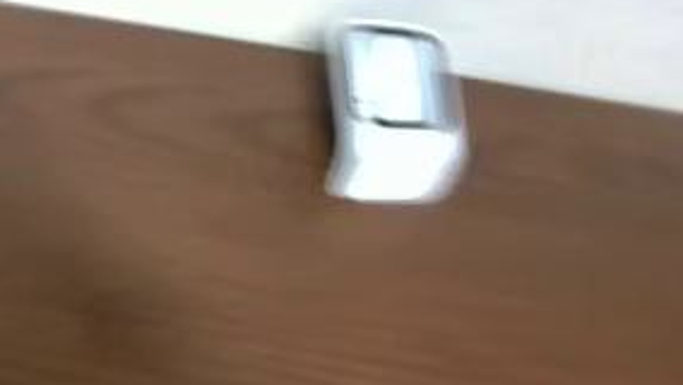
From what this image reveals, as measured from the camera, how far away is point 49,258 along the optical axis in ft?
1.63

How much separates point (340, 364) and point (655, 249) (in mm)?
336

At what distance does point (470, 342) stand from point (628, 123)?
1.149 ft

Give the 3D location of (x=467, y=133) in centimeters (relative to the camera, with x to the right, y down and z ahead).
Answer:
(10.9, -5.1, 72.4)

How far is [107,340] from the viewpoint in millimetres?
478

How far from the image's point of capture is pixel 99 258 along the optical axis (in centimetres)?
51.2

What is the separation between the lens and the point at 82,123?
57.6 cm

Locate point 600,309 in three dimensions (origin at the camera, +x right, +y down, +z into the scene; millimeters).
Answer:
(202, 94, 650)

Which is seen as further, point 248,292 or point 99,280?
point 248,292

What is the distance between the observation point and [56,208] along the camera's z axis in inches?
20.58

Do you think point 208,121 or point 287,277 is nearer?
point 287,277

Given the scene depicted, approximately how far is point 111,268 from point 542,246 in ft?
1.17

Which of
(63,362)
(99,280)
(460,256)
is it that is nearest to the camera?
(63,362)

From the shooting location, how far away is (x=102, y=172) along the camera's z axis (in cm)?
55.5

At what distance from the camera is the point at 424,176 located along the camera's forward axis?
61.6cm

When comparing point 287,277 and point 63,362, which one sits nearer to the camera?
point 63,362

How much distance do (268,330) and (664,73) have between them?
1.633 ft

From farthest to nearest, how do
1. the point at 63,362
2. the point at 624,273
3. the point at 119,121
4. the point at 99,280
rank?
the point at 624,273 > the point at 119,121 > the point at 99,280 > the point at 63,362

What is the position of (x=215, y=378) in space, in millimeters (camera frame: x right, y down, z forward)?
(-82, 120, 490)

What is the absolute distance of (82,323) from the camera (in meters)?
0.48

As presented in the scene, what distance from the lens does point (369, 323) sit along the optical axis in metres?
0.56

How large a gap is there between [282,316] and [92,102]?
0.735ft

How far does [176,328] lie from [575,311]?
0.32 metres
